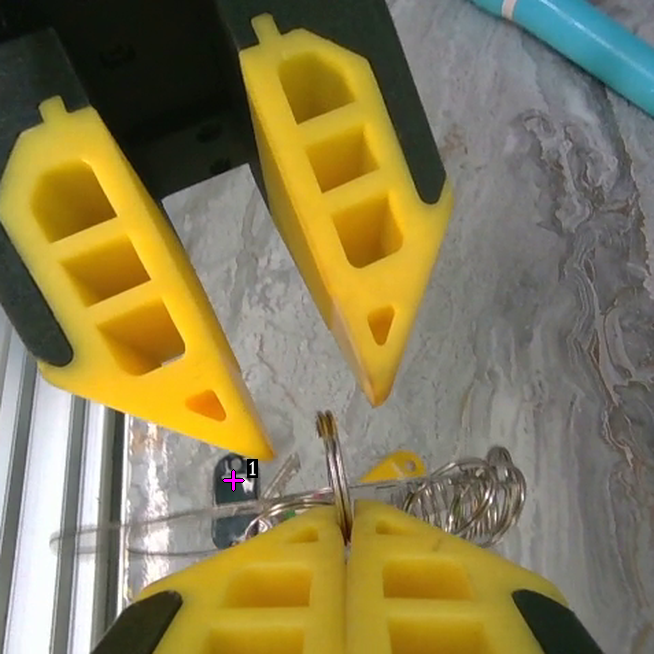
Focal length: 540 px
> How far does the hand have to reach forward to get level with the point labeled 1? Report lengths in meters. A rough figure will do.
Approximately 0.14 meters.
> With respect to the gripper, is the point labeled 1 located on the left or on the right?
Left, no doubt.
